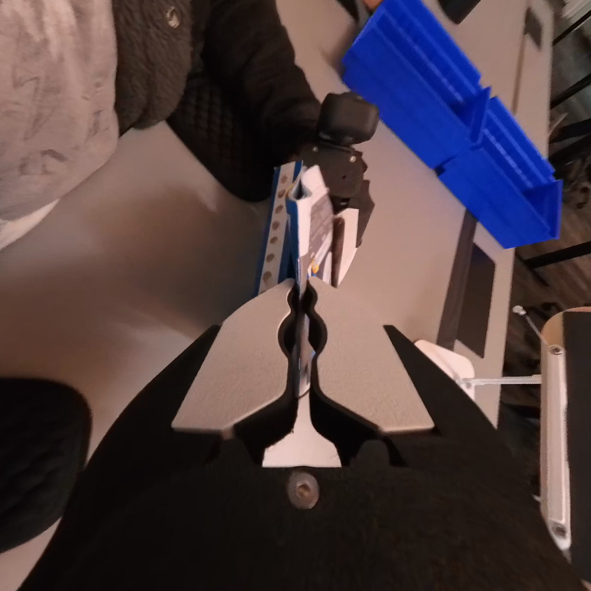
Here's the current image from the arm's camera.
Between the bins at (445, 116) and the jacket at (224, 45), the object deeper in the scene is the bins.
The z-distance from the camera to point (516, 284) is 204.5 cm.
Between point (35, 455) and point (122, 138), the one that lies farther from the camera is point (122, 138).
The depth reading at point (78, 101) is 22.5 cm.
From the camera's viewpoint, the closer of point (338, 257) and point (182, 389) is point (182, 389).
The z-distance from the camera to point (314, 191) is 16.8 cm.
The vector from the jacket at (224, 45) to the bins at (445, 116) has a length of 39.4 cm.
